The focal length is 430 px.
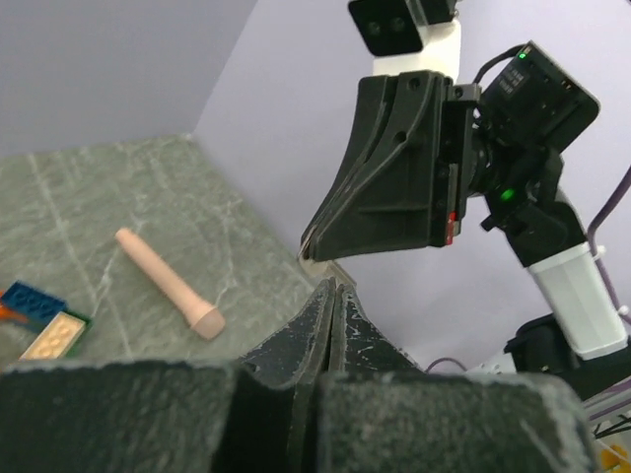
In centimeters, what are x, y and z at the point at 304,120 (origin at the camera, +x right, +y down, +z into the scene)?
(-2.1, -24.2, 89.6)

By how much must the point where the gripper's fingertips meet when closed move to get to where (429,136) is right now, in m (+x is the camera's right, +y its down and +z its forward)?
(0.057, -0.075, 0.089)

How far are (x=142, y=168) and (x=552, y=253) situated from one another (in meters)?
0.788

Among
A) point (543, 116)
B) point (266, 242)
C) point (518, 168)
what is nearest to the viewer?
point (543, 116)

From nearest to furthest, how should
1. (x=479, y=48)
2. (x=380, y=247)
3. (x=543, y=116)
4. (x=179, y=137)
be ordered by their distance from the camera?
(x=380, y=247)
(x=543, y=116)
(x=479, y=48)
(x=179, y=137)

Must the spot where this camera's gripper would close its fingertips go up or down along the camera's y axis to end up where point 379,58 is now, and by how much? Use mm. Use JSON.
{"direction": "up", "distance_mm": 138}

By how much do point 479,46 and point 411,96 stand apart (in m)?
0.577

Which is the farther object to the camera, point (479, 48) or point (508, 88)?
point (479, 48)

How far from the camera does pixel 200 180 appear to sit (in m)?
0.959

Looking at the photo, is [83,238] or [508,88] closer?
[508,88]

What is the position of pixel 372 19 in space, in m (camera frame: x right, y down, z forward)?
(0.036, -0.135, 0.261)

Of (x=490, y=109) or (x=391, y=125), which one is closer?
(x=391, y=125)

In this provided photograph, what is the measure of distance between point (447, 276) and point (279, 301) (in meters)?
0.337

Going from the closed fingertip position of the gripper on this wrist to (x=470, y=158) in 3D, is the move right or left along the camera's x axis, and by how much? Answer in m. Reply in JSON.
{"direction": "right", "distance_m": 0.088}

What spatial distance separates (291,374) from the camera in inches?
2.84

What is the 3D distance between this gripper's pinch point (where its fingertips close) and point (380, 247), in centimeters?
9.1

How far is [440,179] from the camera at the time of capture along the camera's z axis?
243 millimetres

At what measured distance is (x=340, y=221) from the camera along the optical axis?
215 mm

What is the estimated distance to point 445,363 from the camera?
0.894 metres

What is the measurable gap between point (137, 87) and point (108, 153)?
0.464 ft

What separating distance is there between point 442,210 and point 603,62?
595 millimetres

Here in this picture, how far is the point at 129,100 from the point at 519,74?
29.93 inches

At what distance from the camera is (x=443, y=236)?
246mm

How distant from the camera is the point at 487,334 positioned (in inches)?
32.42

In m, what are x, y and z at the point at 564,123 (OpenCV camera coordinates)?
(0.176, -0.080, 0.285)

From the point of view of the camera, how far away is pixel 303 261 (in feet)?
0.716

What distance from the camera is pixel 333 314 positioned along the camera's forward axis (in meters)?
0.109
